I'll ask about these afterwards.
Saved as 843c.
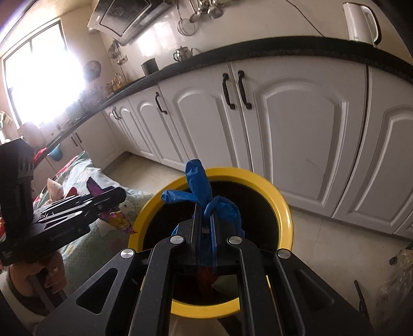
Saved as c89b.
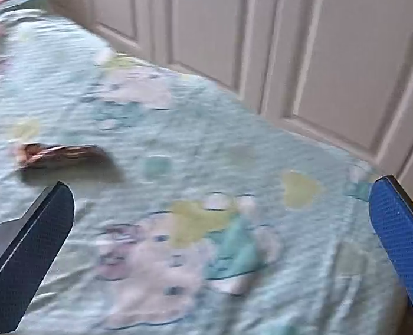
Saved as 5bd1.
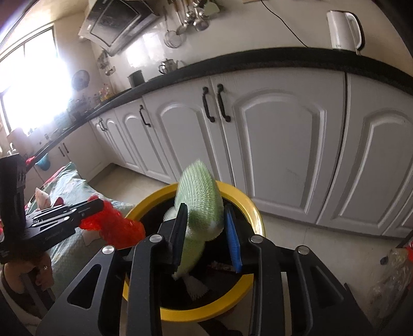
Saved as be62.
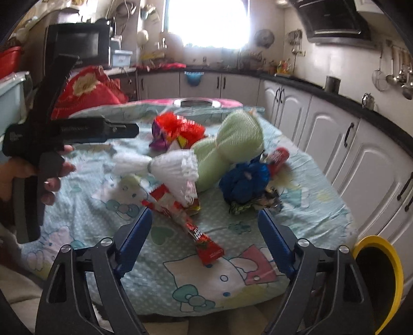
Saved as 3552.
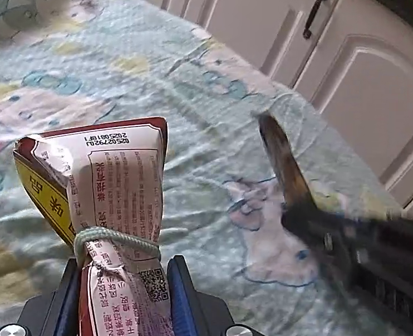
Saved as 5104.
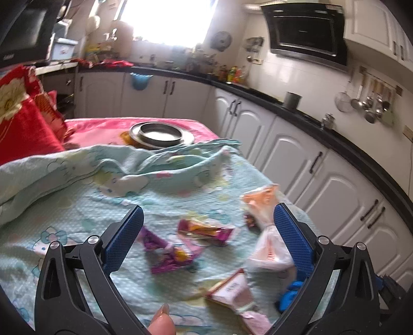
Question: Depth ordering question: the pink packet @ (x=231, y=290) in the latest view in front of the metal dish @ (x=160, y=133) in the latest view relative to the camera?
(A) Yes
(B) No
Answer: (A) Yes

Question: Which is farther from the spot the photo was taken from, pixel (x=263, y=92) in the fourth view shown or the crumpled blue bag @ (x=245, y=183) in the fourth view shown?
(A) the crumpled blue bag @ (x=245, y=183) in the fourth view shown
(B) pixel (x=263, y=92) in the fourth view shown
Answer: (B) pixel (x=263, y=92) in the fourth view shown

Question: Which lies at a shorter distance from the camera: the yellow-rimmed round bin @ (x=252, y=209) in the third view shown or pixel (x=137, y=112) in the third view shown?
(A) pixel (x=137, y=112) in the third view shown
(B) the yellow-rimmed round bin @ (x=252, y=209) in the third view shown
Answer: (B) the yellow-rimmed round bin @ (x=252, y=209) in the third view shown

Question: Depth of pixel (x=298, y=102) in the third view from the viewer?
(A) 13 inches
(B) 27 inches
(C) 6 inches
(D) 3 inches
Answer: (A) 13 inches

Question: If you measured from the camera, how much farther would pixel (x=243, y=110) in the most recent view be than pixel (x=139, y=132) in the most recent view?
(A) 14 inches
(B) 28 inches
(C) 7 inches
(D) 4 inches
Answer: (B) 28 inches

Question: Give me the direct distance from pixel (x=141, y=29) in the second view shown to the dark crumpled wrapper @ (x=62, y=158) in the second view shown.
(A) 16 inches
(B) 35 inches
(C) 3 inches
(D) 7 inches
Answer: (B) 35 inches

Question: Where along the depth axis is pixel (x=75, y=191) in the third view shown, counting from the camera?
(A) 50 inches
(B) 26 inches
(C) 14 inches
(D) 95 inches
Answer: (C) 14 inches

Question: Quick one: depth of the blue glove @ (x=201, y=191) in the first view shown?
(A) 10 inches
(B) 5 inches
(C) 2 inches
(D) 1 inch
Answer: (B) 5 inches

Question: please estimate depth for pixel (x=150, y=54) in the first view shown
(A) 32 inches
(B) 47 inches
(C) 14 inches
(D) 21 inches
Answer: (B) 47 inches

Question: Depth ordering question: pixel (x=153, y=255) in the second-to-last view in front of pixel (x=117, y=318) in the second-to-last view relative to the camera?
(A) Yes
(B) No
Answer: (B) No

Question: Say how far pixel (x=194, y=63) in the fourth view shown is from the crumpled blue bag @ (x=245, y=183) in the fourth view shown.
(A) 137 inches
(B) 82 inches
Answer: (B) 82 inches

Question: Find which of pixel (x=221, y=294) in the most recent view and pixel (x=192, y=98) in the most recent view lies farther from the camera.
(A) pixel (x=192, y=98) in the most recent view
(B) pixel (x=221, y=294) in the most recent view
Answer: (A) pixel (x=192, y=98) in the most recent view

